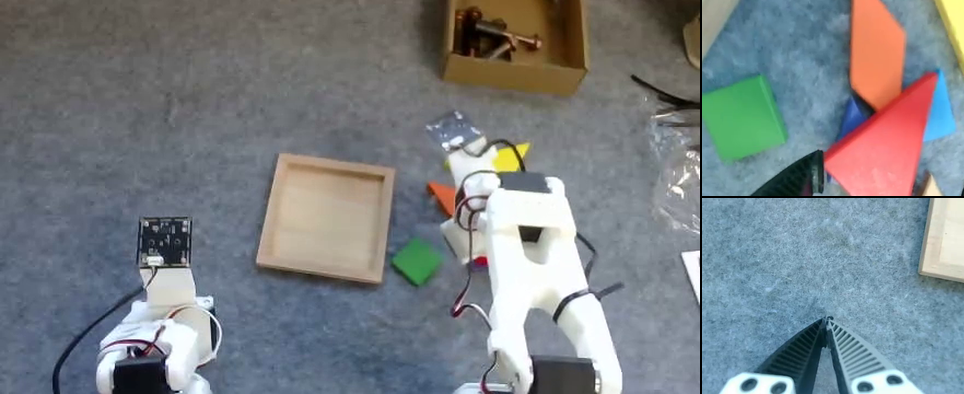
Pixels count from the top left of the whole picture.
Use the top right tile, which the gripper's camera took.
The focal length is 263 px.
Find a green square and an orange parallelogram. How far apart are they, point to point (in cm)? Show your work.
Green square: pixel (740, 116), depth ~ 12.8 cm
Orange parallelogram: pixel (875, 57), depth ~ 12.3 cm
Offset across the image ~ 7.0 cm
Depth offset = 12.8 - 12.3 = 0.5 cm
Straight-line distance = sqrt(offset across the image**2 + depth offset**2) = sqrt(7.0**2 + 0.5**2) = 7.0 cm
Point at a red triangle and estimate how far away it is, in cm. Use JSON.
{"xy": [885, 156], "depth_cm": 13.0}
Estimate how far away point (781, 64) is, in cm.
13.0
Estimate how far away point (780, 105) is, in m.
0.14
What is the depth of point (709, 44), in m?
0.12
